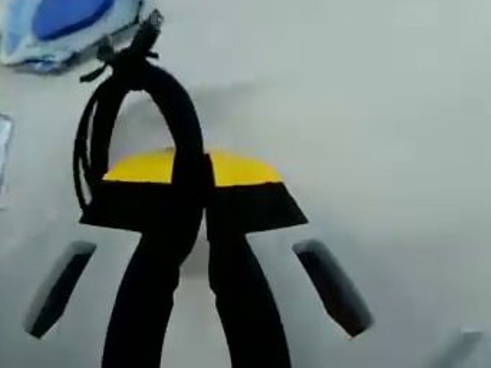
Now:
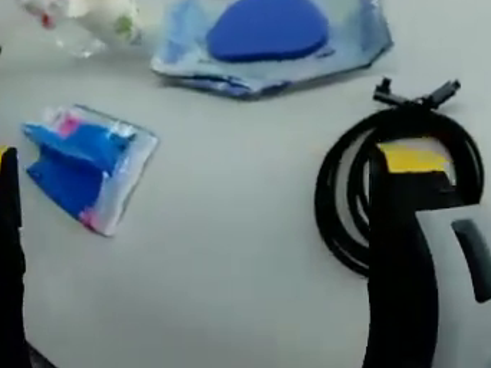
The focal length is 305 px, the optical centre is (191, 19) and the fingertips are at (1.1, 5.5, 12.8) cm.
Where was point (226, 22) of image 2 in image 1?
[45, 3]
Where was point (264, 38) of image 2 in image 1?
[67, 11]
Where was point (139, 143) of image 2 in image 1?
out of view
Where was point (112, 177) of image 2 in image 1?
out of view
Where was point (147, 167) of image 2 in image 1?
[8, 147]
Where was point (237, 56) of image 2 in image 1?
[52, 34]
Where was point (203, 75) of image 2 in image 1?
[28, 59]
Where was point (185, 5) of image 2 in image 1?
out of view
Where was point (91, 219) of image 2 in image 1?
out of view
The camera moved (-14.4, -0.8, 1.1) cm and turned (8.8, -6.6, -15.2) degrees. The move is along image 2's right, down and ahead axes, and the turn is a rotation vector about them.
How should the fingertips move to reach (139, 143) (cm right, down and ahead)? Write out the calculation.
Same point in image 1: out of view, so can't triangulate
Depth ~ 23.3 cm
Right of the camera ~ -4.2 cm
Down from the camera ~ 10.1 cm
Offset = (right, down, depth) - fingertips = (-4.2, 10.1, 23.3) - (1.1, 5.5, 12.8) = (-5.3, 4.6, 10.5) cm
Would the fingertips close on that exact spot? no
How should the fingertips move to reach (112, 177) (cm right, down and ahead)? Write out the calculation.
Same point in image 1: out of view, so can't triangulate
Depth ~ 20.2 cm
Right of the camera ~ -5.9 cm
Down from the camera ~ 11.9 cm
Offset = (right, down, depth) - fingertips = (-5.9, 11.9, 20.2) - (1.1, 5.5, 12.8) = (-7.0, 6.4, 7.4) cm
Would the fingertips close on that exact spot? no
